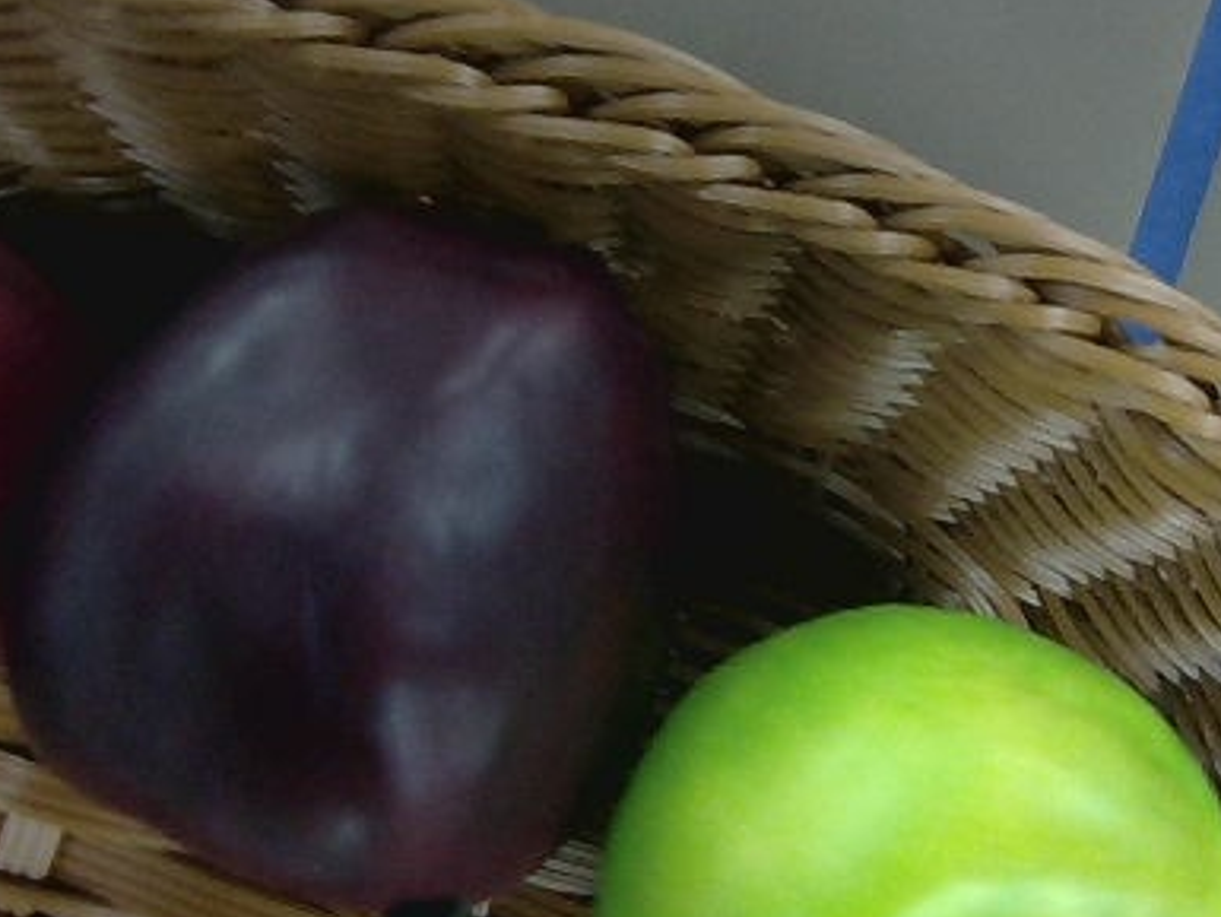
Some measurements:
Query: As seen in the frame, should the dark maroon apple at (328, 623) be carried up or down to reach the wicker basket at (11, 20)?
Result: up
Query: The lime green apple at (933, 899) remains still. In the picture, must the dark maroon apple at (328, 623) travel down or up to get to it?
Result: down
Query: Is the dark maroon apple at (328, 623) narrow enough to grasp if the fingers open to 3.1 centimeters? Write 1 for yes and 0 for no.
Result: 0
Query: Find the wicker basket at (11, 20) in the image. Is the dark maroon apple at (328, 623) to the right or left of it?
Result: right
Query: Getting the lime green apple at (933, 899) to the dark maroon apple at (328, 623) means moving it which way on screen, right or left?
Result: left
